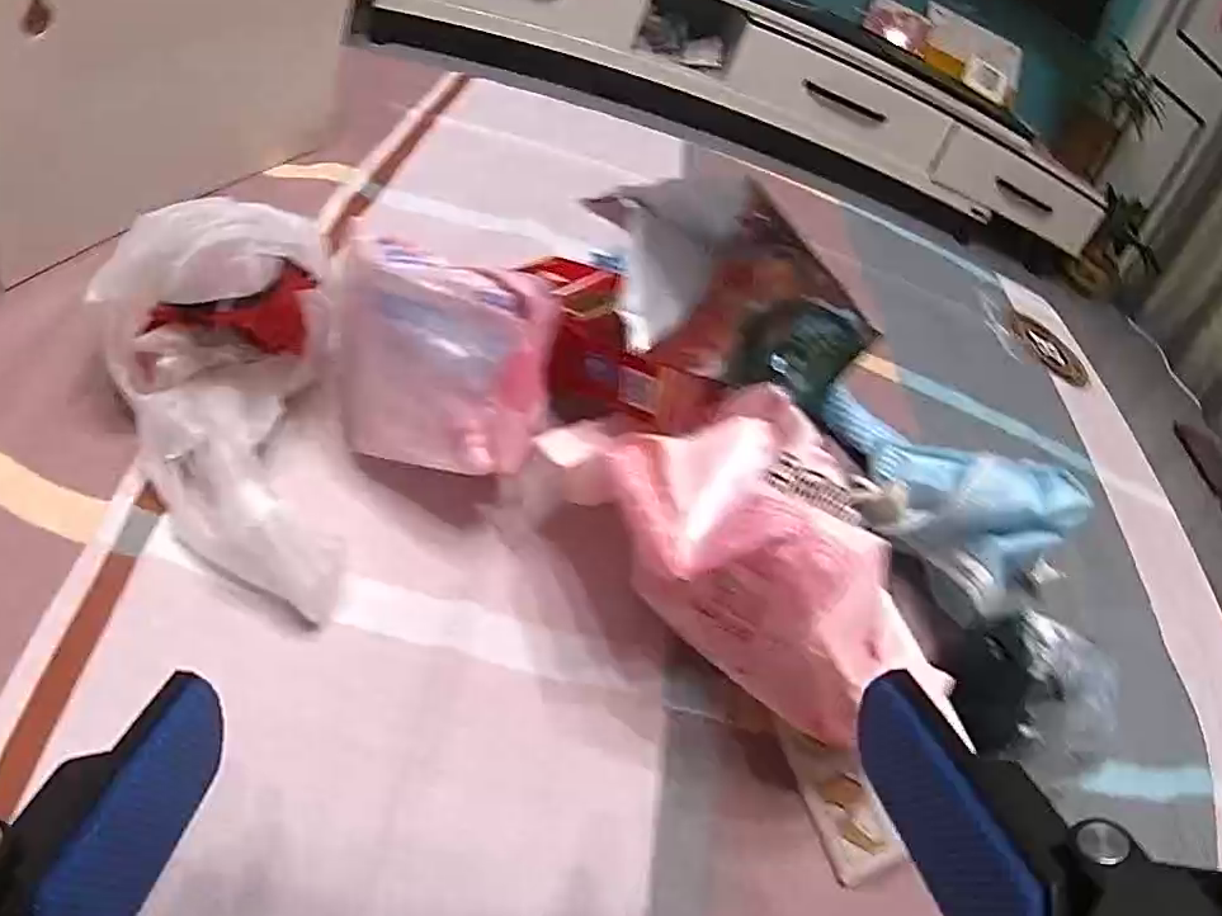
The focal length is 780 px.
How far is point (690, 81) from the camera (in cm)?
167.4
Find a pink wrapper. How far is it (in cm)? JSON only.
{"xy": [759, 556], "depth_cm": 15.7}
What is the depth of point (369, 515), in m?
0.217
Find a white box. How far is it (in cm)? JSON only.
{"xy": [124, 61], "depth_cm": 22.0}
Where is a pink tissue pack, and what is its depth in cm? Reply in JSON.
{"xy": [442, 359], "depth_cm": 19.3}
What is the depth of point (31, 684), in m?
0.152
